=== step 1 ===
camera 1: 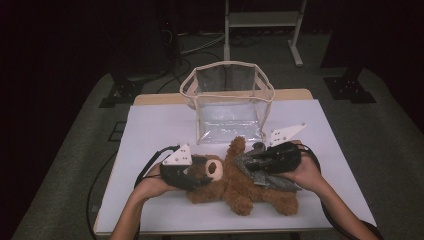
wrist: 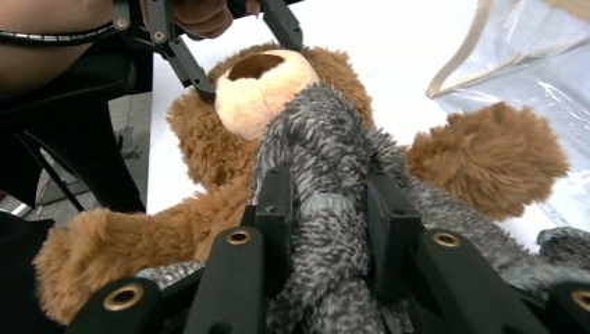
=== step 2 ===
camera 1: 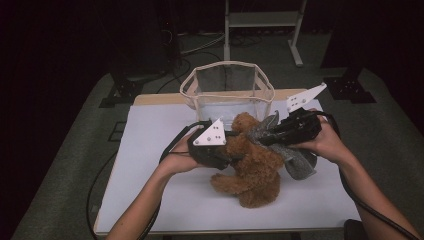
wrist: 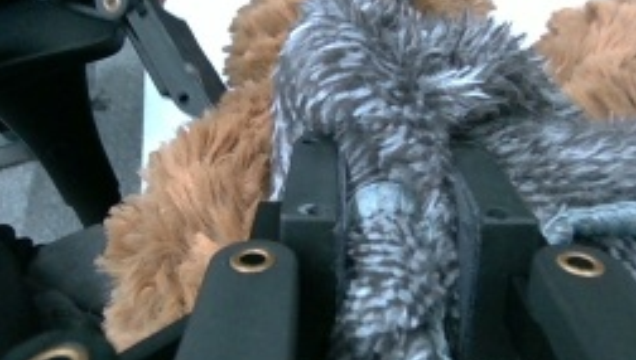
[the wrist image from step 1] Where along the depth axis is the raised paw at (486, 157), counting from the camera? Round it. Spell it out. five inches
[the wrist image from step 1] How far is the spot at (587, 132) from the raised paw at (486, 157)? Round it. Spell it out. seven inches
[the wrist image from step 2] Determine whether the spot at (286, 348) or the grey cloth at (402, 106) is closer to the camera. the spot at (286, 348)
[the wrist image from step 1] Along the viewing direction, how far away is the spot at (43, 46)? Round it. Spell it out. twelve inches
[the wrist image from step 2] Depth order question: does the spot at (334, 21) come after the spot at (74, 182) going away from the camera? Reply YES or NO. NO
